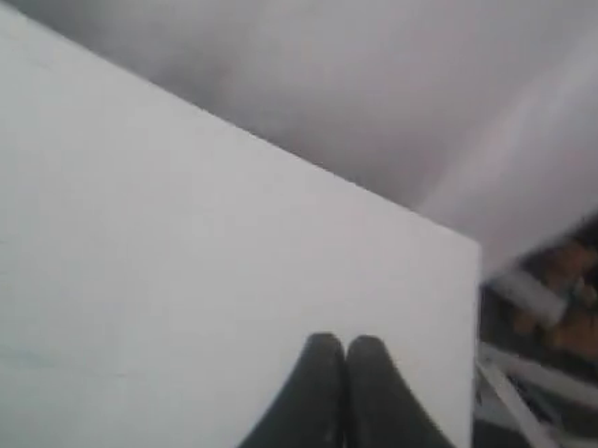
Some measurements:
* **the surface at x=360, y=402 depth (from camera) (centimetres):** 9.2
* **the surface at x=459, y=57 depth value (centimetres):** 57.6
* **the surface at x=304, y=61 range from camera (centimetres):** 61.6
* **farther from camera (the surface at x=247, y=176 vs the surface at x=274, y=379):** surface at x=247, y=176
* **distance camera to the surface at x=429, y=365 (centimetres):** 55.7
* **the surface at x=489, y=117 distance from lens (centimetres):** 61.5
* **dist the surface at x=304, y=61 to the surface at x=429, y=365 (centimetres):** 29.3
